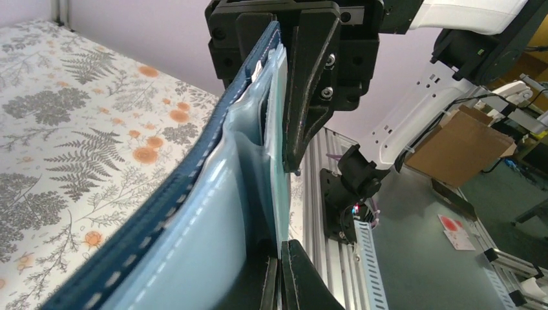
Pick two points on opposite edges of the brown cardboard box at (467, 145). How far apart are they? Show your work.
Real span ≈ 21.7 cm
Edge pixels: (435, 178), (487, 126)
Span in the image = √((487 - 435)² + (178 - 126)²) = 74 px
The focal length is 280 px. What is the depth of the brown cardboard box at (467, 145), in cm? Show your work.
Depth = focal length · real span / span in the image = 280 · 21.7 / 74 = 82.1 cm
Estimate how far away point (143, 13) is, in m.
0.70
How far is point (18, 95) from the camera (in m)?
0.47
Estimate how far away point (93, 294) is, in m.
0.03
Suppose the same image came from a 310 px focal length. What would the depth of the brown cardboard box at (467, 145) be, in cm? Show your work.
Depth = focal length · real span / span in the image = 310 · 21.7 / 74 = 90.9 cm
